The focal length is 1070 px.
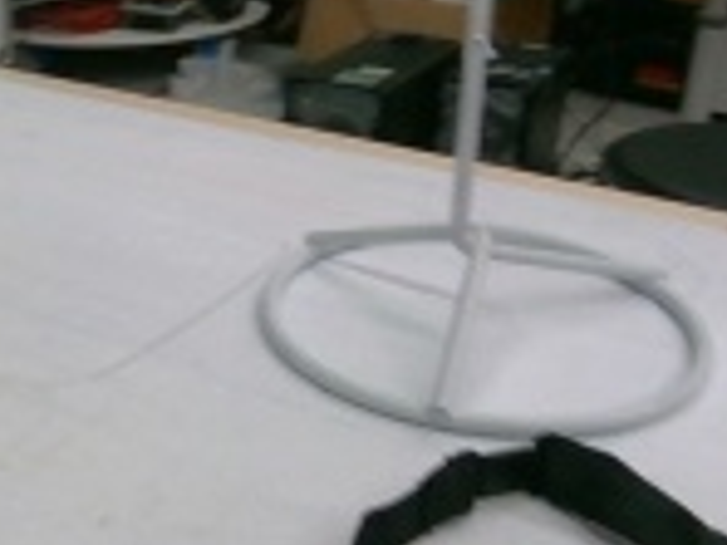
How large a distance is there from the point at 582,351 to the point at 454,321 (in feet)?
0.149

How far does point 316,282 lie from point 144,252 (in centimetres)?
6.5

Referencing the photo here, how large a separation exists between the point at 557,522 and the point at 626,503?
0.016 meters

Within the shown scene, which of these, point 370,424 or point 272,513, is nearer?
point 272,513

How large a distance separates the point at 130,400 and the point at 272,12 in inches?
123.83

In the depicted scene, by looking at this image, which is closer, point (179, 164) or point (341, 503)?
point (341, 503)

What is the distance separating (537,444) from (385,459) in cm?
3.8

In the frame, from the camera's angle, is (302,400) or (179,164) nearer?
(302,400)

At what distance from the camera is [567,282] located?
0.388m

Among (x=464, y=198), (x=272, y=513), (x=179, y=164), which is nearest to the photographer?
(x=272, y=513)

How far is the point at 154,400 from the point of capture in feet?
0.975

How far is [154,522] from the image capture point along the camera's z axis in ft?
0.815

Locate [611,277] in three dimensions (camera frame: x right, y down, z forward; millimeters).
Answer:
(82, 2, 388)

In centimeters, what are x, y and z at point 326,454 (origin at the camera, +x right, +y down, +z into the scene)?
(-1.1, 4.7, 28.1)

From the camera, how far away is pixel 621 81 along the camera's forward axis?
2.833 meters

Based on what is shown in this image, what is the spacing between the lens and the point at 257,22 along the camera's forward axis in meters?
3.175

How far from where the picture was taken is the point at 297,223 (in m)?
0.420

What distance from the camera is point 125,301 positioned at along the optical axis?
1.147 ft

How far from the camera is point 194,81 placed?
2905 millimetres

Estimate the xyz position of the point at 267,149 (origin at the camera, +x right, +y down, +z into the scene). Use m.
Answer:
(-0.046, -0.057, 0.495)

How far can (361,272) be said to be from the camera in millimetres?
383

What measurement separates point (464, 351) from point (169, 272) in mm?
107

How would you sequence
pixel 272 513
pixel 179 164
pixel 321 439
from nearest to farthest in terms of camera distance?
pixel 272 513, pixel 321 439, pixel 179 164
